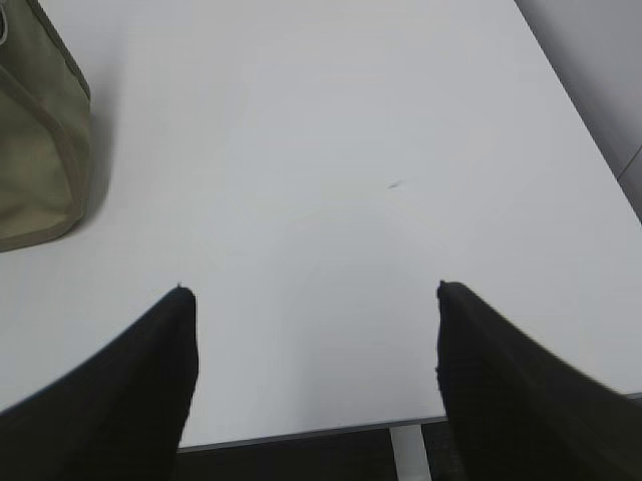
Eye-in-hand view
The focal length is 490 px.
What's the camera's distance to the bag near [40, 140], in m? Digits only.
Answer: 0.352
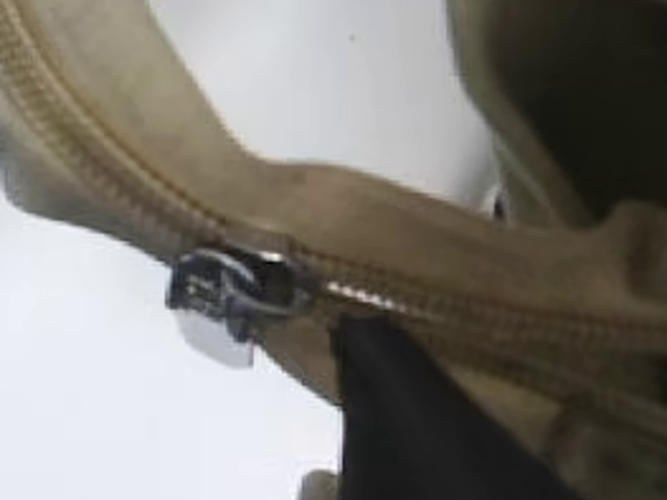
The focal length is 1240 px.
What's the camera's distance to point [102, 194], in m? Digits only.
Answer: 0.121
